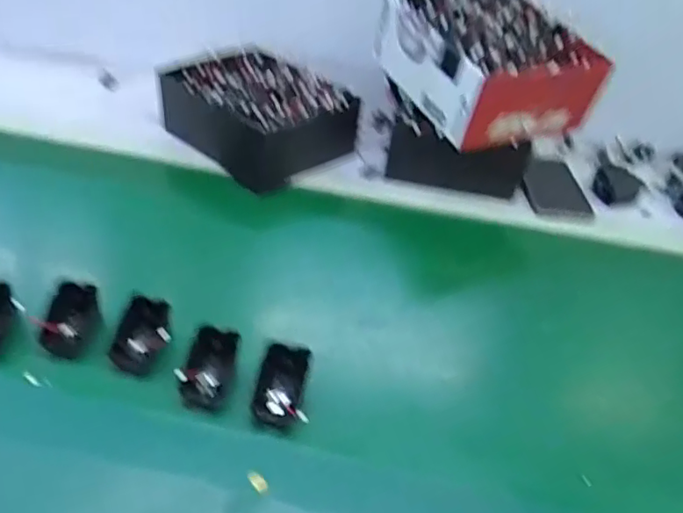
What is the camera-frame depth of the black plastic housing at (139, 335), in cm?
52.7
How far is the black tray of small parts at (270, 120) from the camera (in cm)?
79.3
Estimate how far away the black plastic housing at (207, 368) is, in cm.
50.6
